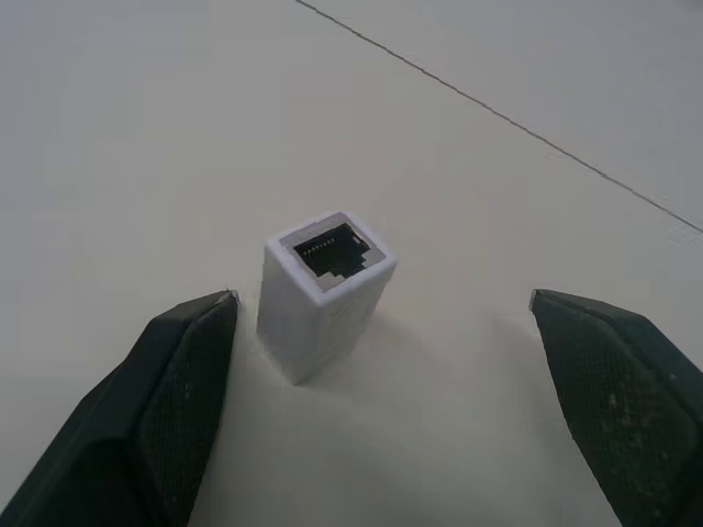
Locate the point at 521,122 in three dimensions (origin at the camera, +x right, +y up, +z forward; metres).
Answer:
(0.079, 0.067, 0.201)

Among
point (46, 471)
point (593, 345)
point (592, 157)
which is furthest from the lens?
point (592, 157)

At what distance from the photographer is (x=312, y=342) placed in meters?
0.09

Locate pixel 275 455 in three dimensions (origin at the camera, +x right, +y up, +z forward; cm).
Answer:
(-1.6, -4.1, 9.2)

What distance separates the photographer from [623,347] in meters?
0.07

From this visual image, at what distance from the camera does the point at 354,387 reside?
0.10m

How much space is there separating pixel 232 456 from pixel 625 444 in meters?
0.07

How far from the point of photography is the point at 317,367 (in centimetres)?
10.0

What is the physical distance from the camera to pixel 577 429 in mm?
80

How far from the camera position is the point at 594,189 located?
0.619 ft

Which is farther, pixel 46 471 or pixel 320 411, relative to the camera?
pixel 320 411

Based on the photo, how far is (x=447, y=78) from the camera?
207 millimetres

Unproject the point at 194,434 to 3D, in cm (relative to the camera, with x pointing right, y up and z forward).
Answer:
(-2.7, -2.9, 7.3)

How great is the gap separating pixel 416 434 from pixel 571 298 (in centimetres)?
4.7

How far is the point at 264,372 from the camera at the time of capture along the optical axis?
0.334ft

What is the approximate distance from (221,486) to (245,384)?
0.02 m

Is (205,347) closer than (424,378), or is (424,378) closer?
(205,347)

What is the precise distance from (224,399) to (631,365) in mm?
76

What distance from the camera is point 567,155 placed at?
196 millimetres

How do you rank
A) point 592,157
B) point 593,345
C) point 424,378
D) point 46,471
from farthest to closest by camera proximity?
point 592,157 → point 424,378 → point 593,345 → point 46,471

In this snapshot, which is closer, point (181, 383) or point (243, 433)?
point (181, 383)

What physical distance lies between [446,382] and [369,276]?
4.4cm

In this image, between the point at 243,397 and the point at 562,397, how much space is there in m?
0.07
